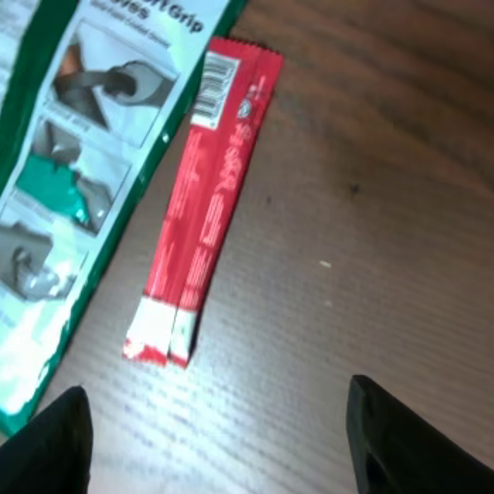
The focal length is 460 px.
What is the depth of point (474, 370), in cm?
19.9
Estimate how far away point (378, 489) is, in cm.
8.2
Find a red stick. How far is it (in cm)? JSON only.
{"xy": [205, 198], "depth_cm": 21.0}
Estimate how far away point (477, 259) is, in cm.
19.4
